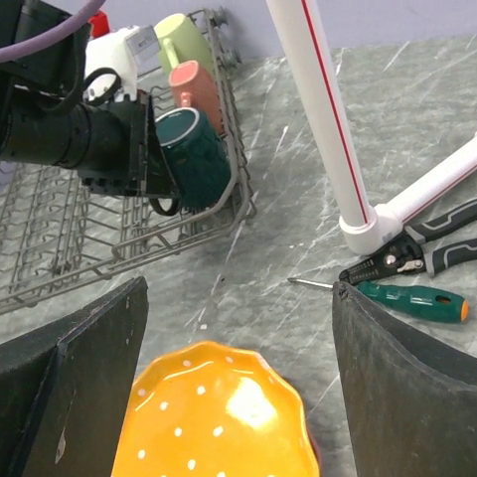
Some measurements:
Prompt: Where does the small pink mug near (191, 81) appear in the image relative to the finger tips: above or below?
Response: The small pink mug near (191, 81) appears above the finger tips in the image.

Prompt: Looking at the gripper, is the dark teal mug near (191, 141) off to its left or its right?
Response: To bring the tool in line with the dark teal mug near (191, 141), nudge it left.

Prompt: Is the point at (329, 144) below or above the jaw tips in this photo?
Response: The point at (329, 144) appears above the jaw tips in the photo.

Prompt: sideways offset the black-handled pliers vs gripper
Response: The side-to-side move that centers the gripper on the black-handled pliers is 14 cm to the right.

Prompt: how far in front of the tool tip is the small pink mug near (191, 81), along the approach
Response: Along the gripper's pointing direction, the small pink mug near (191, 81) lies ahead of the fingertips by 41 cm.

